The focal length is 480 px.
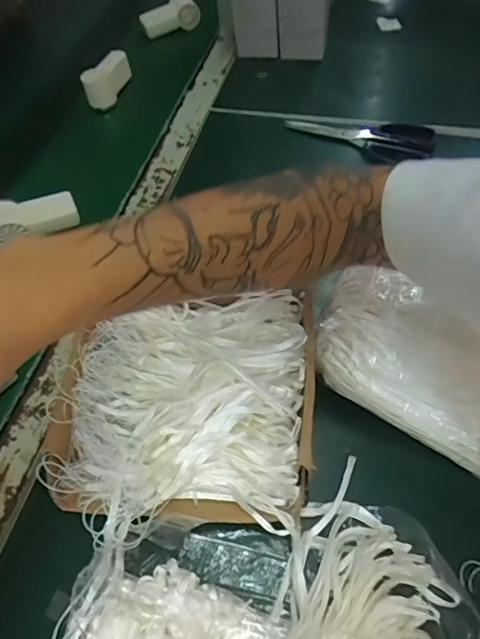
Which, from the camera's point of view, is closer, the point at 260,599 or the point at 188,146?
the point at 260,599

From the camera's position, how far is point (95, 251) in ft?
0.779

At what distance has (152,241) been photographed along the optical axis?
25.2cm

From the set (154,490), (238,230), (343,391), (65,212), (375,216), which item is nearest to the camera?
(238,230)

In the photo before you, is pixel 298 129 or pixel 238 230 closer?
pixel 238 230

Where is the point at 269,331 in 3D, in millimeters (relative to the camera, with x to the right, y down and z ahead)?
(25, 10, 402)

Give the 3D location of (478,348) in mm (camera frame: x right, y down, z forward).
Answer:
(179, 22, 361)

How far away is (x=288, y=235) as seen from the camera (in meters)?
0.288

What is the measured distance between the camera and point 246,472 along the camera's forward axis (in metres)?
0.350

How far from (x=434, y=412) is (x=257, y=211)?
20.3 centimetres

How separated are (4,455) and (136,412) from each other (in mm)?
121

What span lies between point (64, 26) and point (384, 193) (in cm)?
85.8

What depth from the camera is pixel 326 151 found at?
1.973 feet

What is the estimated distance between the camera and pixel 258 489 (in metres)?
0.346

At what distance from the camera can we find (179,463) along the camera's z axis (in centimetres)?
35.4

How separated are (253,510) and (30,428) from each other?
20.7 centimetres

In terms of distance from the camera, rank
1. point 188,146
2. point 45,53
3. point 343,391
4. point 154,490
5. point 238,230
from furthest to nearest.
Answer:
point 45,53 → point 188,146 → point 343,391 → point 154,490 → point 238,230

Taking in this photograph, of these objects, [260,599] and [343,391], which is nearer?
[260,599]

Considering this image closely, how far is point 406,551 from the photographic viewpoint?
0.333 meters

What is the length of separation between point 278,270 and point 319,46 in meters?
0.525

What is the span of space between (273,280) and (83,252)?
11.9cm

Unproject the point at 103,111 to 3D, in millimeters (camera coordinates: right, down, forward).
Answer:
(-189, -289, 665)

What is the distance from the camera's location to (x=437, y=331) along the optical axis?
0.365 metres
